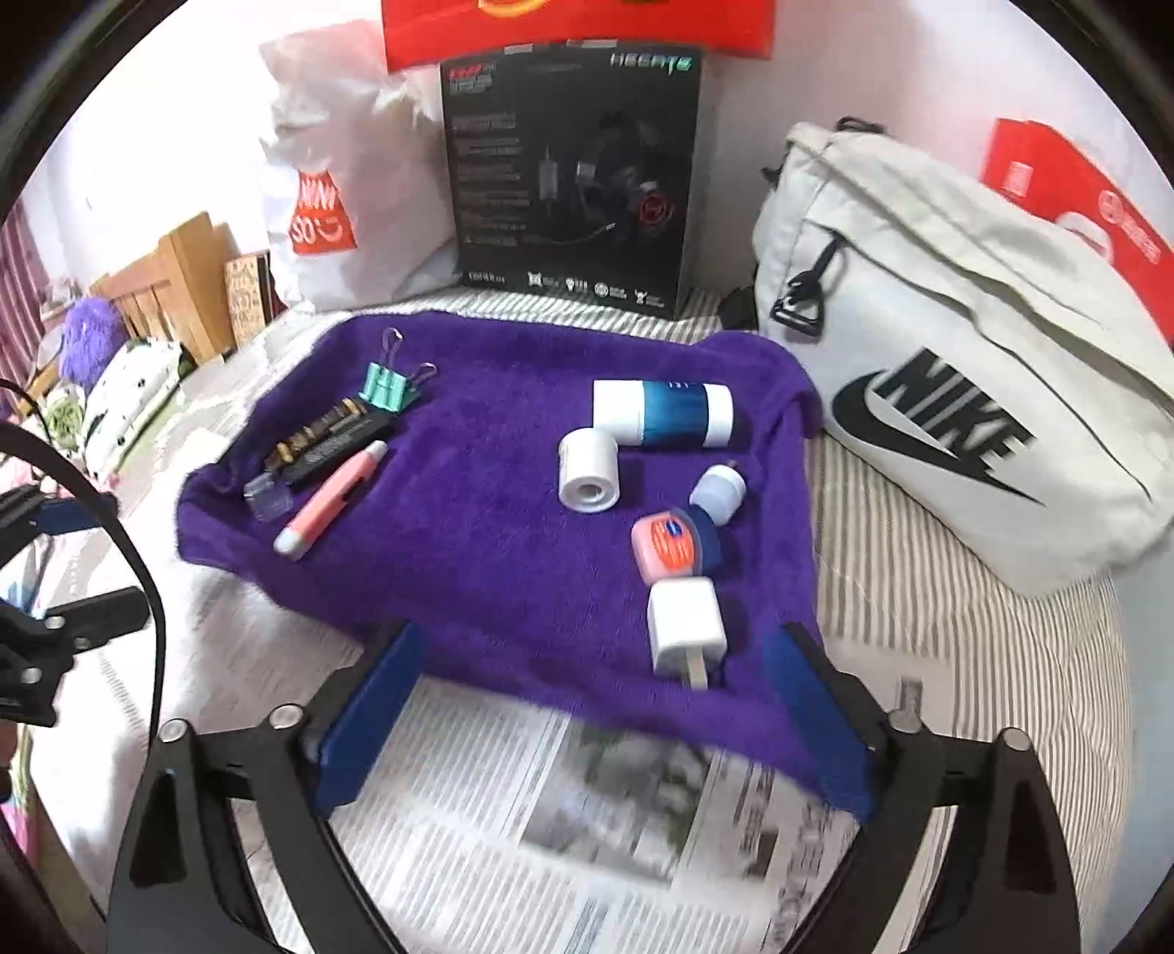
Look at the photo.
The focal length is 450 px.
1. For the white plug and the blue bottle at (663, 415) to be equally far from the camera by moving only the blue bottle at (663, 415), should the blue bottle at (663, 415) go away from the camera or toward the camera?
Toward the camera.
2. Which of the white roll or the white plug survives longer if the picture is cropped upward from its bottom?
The white roll.
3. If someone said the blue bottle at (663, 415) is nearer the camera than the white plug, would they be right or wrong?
Wrong.
